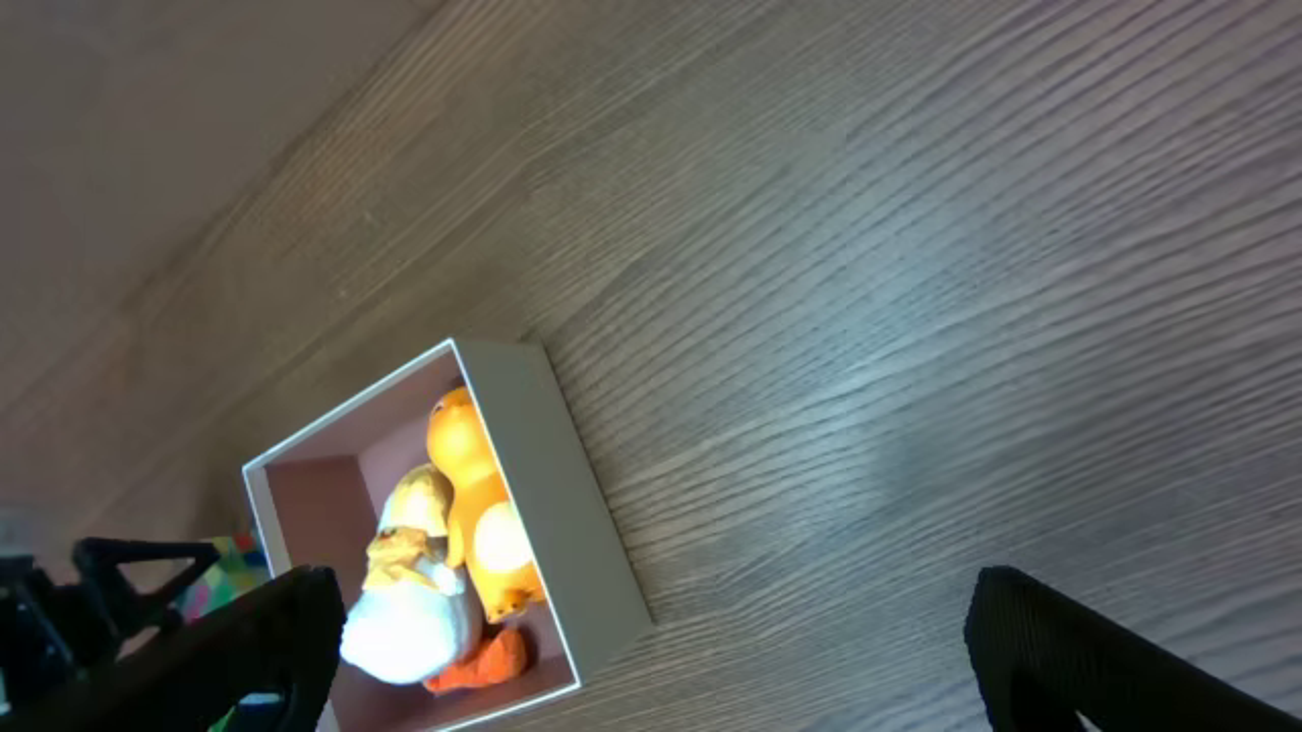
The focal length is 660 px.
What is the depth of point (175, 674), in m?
0.065
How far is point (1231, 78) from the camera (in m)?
0.297
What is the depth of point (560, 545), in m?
0.358
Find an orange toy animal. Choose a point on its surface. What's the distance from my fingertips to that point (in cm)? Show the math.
Where the fingertips would meet: pixel (643, 605), depth ≈ 9.5 cm
Orange toy animal: pixel (485, 529), depth ≈ 37.0 cm
Forward = object depth - fingertip depth = 37.0 - 9.5 = 27.5 cm
Right of the fingertips ≈ -9.0 cm
Down from the fingertips ≈ 5.9 cm
Total distance = sqrt(forward^2 + right^2 + down^2) = sqrt(27.5^2 + (-9.0)^2 + 5.9^2) = 29.5 cm
